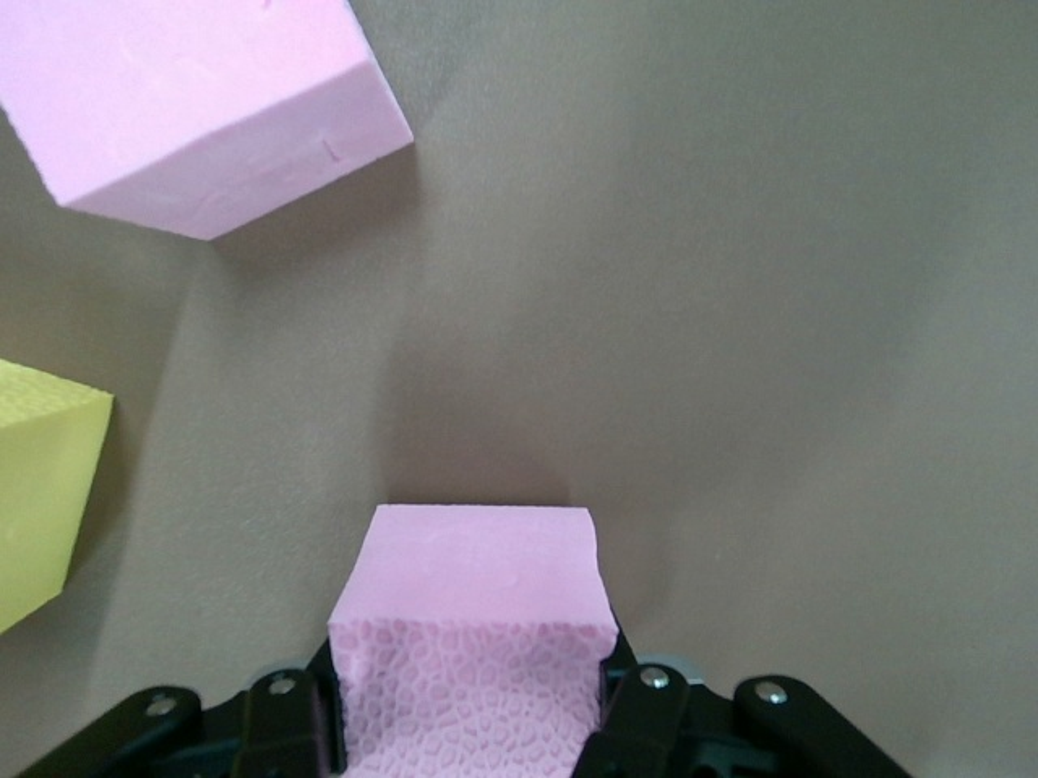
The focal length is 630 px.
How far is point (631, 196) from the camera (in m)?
0.17
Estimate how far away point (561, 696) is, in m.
0.12
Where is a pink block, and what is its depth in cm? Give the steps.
Position in the image: (474, 628)
Edge pixels: (331, 641), (613, 641)
Apparent span = 613 - 331 = 282 px
Actual span ≈ 5.5 cm
Distance from the camera = focal length × actual span / apparent span = 630 × 5.5 / 282 = 12.3 cm
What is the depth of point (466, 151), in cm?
16.7
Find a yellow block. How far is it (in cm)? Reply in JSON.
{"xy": [52, 417], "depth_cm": 14.8}
